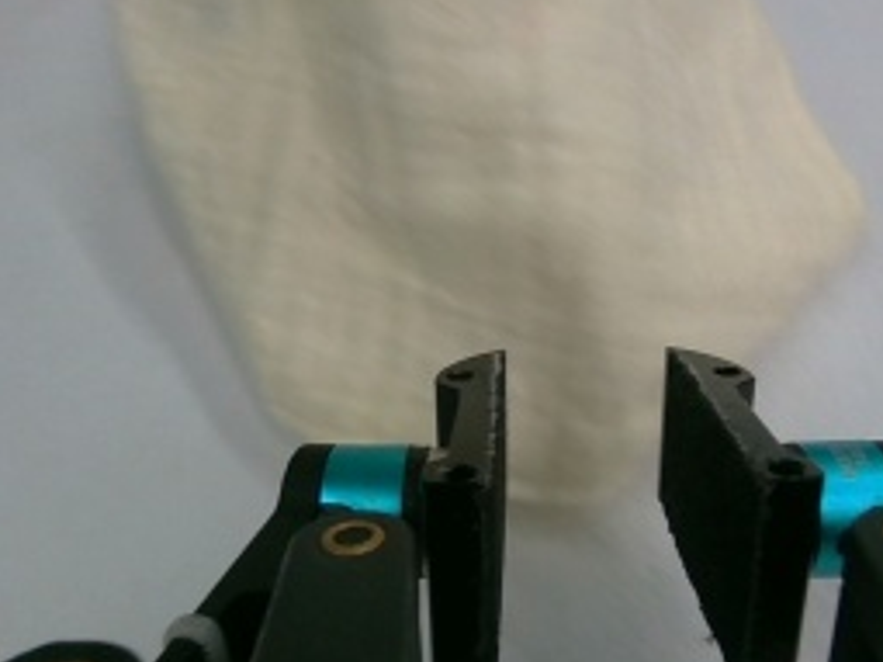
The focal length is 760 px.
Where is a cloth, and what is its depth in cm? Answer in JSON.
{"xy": [469, 181], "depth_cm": 18.4}
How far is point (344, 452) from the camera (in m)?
0.09
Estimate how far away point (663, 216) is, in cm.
17.4
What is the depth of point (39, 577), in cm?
14.5
